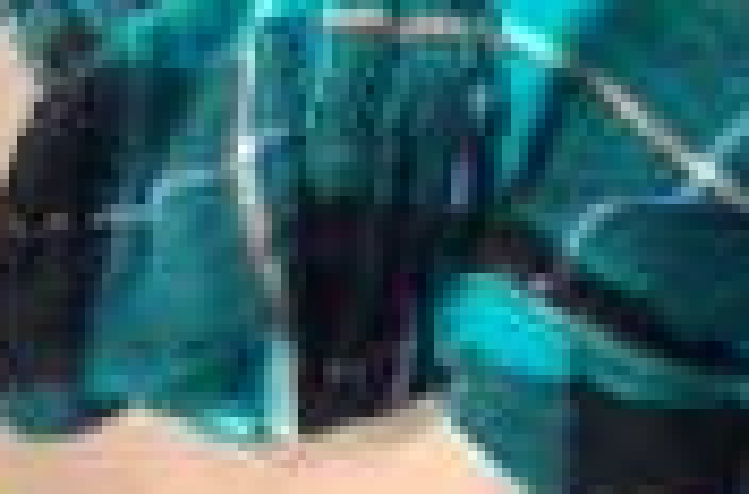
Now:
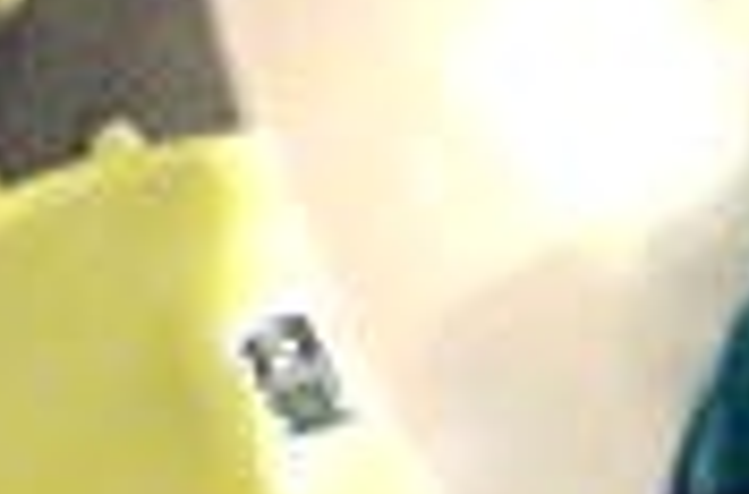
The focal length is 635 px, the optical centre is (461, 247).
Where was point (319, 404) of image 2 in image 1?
out of view
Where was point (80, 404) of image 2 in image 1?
out of view
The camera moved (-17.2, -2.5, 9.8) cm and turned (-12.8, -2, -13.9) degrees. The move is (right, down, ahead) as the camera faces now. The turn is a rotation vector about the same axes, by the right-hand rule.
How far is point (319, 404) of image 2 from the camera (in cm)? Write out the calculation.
Same point in image 1: out of view, so can't triangulate
Estimated depth: about 60.6 cm
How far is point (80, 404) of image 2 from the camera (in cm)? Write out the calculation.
Same point in image 1: out of view, so can't triangulate
Estimated depth: about 55.9 cm
